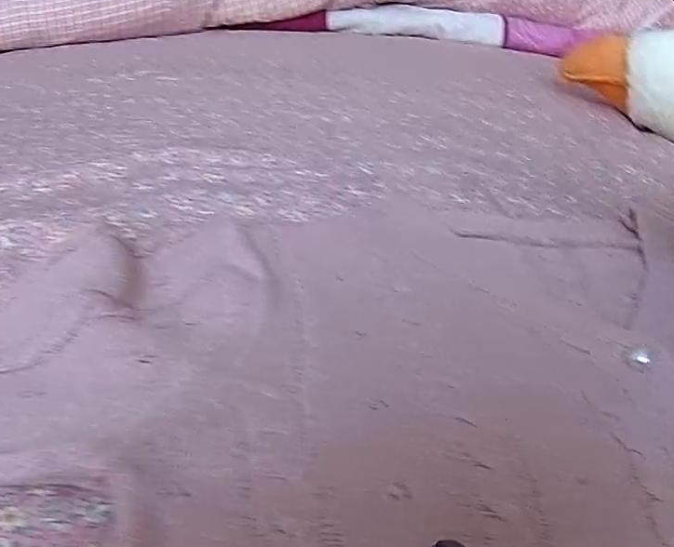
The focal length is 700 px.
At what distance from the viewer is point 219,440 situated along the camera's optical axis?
251 millimetres

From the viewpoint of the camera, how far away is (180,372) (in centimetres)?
28.5

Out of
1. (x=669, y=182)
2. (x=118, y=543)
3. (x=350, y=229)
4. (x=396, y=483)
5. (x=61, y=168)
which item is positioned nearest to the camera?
(x=118, y=543)

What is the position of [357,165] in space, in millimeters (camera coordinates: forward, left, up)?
(524, -16, 82)

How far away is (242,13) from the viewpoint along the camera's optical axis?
1.05 meters

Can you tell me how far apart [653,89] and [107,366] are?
639 millimetres

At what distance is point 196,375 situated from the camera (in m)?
0.28

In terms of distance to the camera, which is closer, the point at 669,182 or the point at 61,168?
the point at 61,168

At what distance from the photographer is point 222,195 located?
0.45m

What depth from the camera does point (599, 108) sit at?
774mm

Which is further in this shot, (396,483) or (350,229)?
(350,229)

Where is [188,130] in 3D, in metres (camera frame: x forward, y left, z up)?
(0.583, 0.123, 0.125)

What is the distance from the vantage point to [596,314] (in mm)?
362

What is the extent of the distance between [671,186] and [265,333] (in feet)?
1.38

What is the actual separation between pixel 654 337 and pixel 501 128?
352mm

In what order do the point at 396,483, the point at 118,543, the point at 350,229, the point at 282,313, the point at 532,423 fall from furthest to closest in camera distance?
the point at 350,229 > the point at 282,313 > the point at 532,423 > the point at 396,483 > the point at 118,543

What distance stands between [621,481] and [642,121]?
1.884 ft

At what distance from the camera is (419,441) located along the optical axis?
0.864ft

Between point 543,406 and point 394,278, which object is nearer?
point 543,406

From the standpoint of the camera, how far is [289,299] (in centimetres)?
34.6

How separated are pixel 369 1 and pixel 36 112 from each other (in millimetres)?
646

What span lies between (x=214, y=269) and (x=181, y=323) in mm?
49

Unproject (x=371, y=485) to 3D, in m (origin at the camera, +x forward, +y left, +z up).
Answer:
(0.242, -0.014, -0.075)
